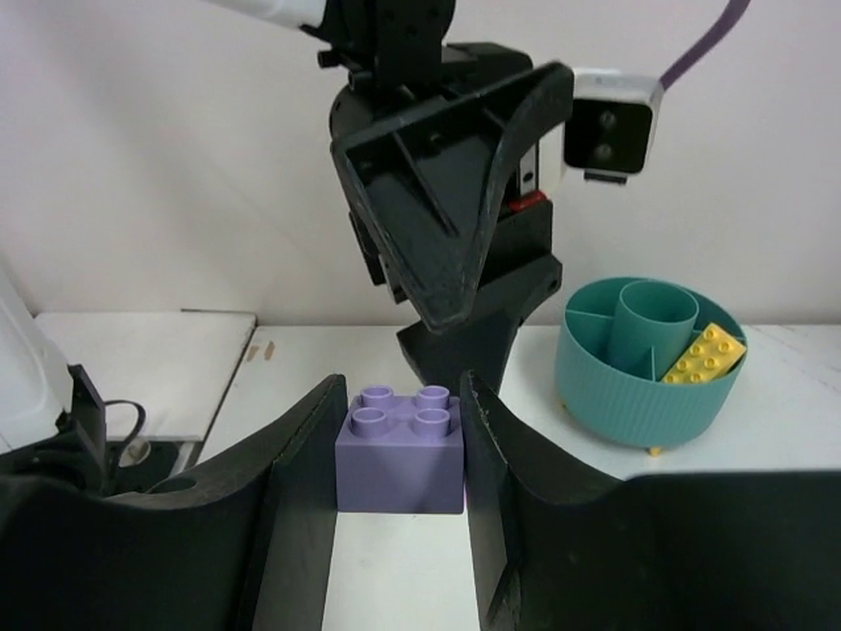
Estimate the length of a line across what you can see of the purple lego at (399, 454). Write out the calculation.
Physical size ≈ 3.0 cm
Endpoints: (399, 396), (399, 512)
Size in the image = 512 − 396 = 116 px
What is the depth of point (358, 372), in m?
0.541
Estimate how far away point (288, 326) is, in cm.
62.4
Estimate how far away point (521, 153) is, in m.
0.201
